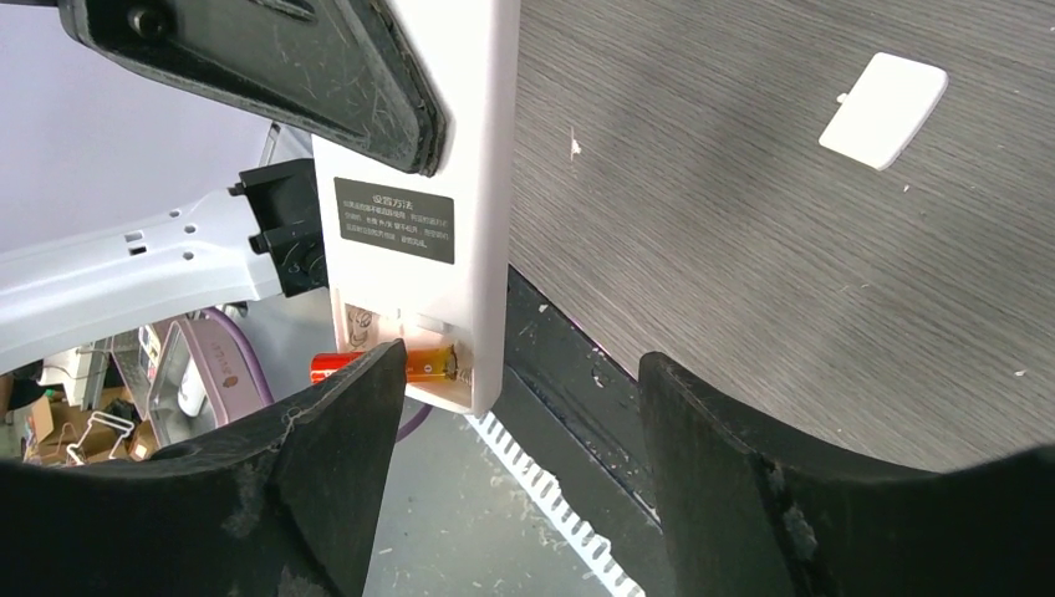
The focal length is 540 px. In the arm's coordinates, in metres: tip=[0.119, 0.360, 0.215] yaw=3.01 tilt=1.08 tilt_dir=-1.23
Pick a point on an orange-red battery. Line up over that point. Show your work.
Orange-red battery: pixel (429, 362)
Going straight down, the gripper lands at: (519, 361)
Error right in the picture ≈ -0.020 m
Error up in the picture ≈ -0.001 m
Picture right, in the arm's axes = (cos(yaw), sin(yaw)) = (cos(3.01), sin(3.01)) = (-0.991, 0.131)
Picture up, in the arm's axes = (-sin(yaw), cos(yaw)) = (-0.131, -0.991)
Move = error right * picture right + error up * picture up = -0.020 * (-0.991, 0.131) + (-0.001) * (-0.131, -0.991) = (0.020, -0.002) m
Goal = tip + move = (0.119, 0.360) + (0.020, -0.002) = (0.139, 0.358) m
Length of the move = sqrt(0.020^2 + (-0.002)^2) = 0.02010 m
Lined up already (within 0.02 m)? 0.02010 >= 0.02, so no
